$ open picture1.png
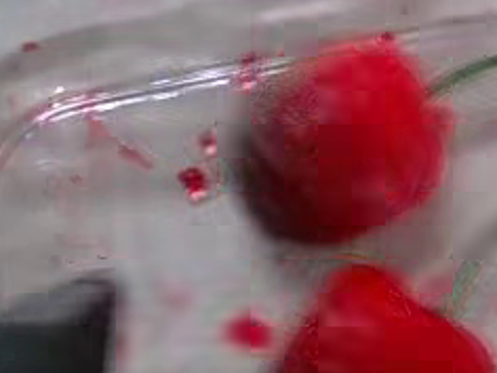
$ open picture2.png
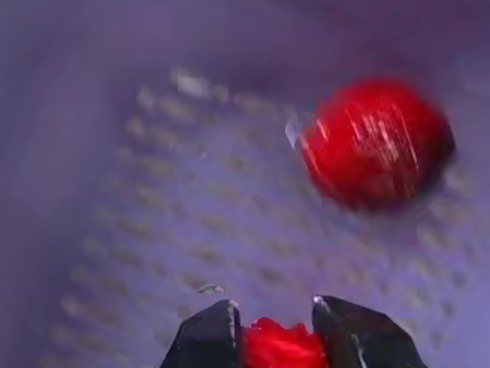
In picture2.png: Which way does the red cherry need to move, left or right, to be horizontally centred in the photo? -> left
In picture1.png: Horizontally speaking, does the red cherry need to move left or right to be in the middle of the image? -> left
